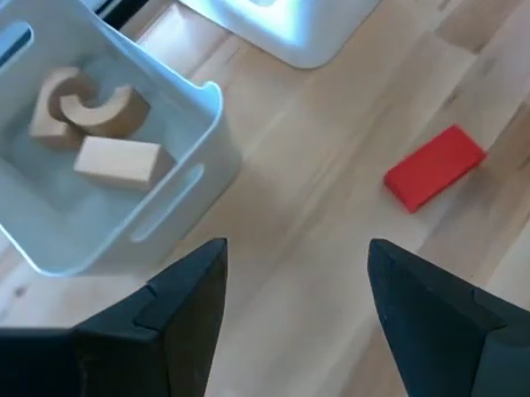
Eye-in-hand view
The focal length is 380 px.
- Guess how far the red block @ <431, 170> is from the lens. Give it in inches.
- 9.7 inches
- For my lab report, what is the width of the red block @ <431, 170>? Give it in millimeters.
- 30 millimeters
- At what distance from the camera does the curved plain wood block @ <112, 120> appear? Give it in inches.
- 11.1 inches
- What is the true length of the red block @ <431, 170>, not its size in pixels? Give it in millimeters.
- 64 millimeters
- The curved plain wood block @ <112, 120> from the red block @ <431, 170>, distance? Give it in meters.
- 0.232 meters
